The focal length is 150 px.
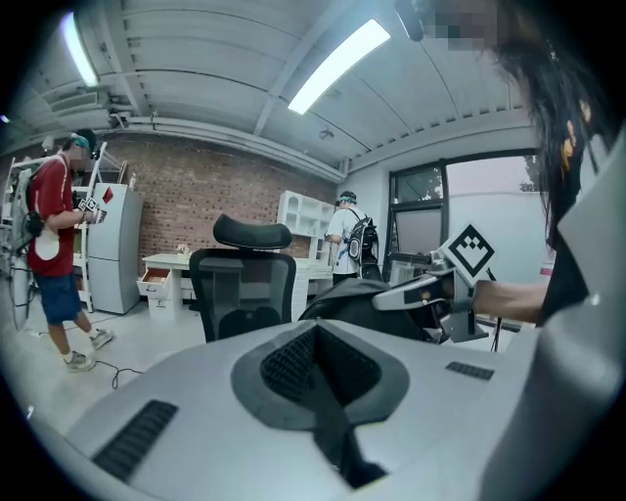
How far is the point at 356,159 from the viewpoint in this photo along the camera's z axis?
2.45 metres

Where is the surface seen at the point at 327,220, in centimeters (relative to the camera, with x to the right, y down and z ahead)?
(24.5, -52.3, 265.7)

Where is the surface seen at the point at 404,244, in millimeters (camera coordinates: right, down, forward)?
(1438, -81, 2130)

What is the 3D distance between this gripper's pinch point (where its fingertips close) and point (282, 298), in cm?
71.6

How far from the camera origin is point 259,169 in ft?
7.04

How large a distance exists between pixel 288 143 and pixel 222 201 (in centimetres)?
148.5

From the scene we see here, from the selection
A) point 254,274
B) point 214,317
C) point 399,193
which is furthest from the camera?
point 399,193

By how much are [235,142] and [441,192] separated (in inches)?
118.77

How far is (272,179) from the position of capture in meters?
2.28

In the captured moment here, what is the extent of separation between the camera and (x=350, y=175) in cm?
271.2

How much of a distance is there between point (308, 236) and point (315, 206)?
0.54 metres

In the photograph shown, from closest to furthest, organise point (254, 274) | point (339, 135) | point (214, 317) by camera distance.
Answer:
point (214, 317) < point (254, 274) < point (339, 135)

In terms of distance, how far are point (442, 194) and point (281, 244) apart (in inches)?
88.38

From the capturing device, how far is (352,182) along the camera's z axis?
2665mm

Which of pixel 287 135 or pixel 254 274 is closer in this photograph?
pixel 254 274

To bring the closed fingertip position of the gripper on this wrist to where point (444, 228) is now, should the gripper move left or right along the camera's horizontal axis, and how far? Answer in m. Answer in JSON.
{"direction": "right", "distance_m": 1.707}

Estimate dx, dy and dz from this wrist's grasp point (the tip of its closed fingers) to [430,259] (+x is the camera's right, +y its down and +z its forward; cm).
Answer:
(18.0, -3.6, 9.1)

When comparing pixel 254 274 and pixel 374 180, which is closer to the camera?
pixel 254 274

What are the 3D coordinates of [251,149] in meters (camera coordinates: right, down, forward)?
(-0.952, -1.542, 1.922)

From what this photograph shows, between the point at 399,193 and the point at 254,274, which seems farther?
the point at 399,193

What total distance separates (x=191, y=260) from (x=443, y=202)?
101.07 inches

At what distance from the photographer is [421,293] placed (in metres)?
0.17

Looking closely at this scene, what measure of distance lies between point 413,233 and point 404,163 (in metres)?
1.11

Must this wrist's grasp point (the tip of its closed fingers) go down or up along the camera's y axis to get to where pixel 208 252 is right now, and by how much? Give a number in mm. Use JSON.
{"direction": "up", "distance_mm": 37}

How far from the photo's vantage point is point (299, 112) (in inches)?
48.85

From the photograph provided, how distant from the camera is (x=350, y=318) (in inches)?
8.40

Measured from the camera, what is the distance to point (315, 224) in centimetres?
256.7
